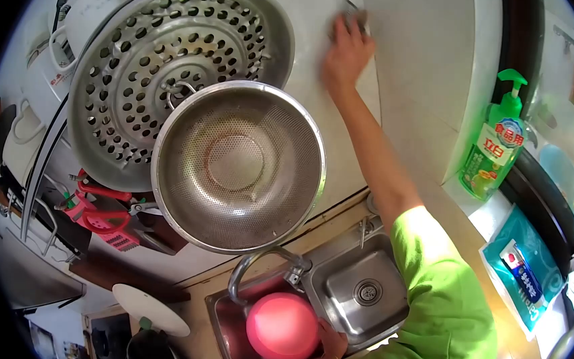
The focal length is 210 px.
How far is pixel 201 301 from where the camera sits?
631 mm

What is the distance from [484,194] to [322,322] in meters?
0.541

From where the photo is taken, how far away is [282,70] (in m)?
0.219

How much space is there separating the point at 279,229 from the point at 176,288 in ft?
2.061

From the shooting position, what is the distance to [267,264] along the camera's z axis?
2.136ft

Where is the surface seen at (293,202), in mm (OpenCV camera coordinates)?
(8, 30, 275)

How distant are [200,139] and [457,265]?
333 mm

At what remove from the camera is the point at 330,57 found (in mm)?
279

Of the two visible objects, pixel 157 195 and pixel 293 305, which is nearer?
pixel 157 195

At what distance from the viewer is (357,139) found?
0.310 meters

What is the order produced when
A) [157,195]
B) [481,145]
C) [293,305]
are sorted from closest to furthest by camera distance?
1. [157,195]
2. [481,145]
3. [293,305]

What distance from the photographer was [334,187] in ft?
1.920

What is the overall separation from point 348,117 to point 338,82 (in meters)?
0.057

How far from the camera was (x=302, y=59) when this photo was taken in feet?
1.032

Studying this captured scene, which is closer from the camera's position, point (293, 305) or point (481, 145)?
point (481, 145)

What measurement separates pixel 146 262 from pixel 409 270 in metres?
0.732

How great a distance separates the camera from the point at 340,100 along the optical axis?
0.306 meters

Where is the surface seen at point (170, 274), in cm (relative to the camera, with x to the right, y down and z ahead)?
(-41.4, 33.5, 59.0)

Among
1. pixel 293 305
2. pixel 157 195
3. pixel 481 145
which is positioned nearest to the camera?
pixel 157 195

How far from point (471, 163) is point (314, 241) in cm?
50.9

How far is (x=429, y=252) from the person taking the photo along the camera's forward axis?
6.96 inches

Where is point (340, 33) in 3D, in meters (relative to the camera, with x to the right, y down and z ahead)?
(0.080, -0.227, 0.256)
